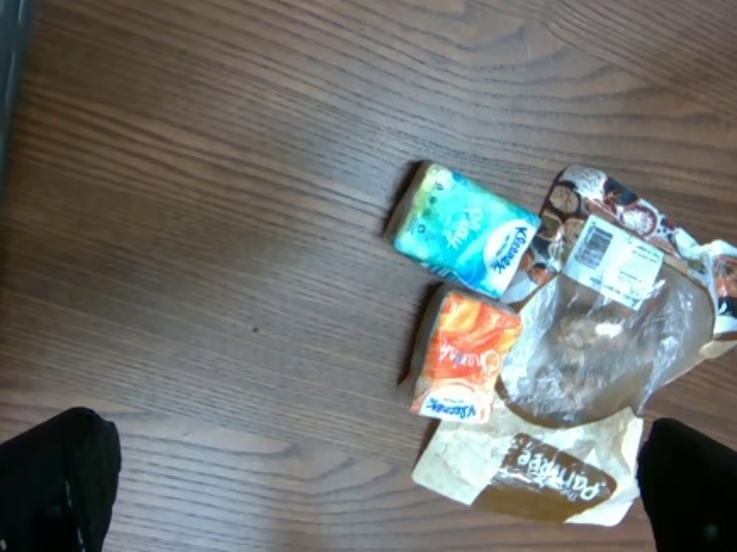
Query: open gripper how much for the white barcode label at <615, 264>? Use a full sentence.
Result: Side to side, the width of the white barcode label at <615, 264> is about 2 inches.
